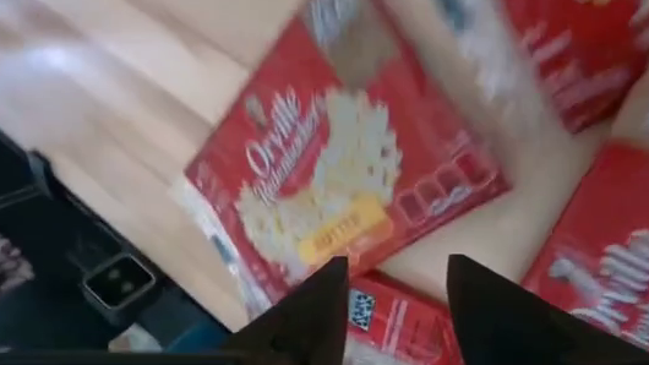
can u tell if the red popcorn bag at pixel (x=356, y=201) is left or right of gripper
left
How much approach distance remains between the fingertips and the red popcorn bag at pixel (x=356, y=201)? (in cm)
~7.4 cm
